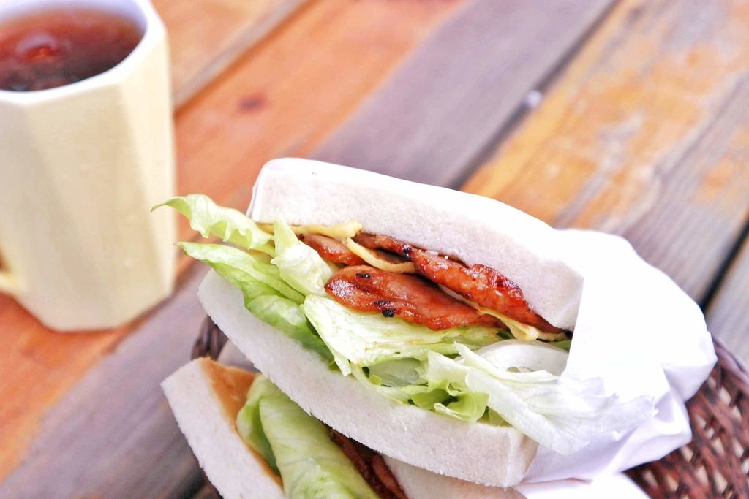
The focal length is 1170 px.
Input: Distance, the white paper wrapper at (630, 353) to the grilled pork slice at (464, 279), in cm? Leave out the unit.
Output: 5.2
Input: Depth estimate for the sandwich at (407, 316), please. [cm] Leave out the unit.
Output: 33.1
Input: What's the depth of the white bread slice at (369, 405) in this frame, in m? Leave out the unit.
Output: 0.330
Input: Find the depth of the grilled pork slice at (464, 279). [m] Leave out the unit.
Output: 0.325
